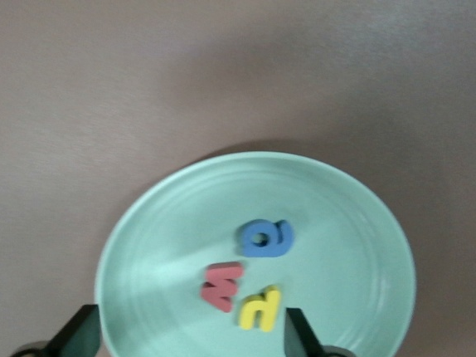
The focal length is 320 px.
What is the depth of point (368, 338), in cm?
22.1
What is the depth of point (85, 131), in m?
0.20
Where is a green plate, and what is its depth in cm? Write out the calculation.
Position in the image: (152, 248)
Opposite edges: (96, 275), (415, 275)
Size in the image = 415 - 96 = 319 px
True size ≈ 19.5 cm
Distance = focal length * true size / size in the image = 320 * 19.5 / 319 = 19.6 cm
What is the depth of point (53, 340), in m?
0.12
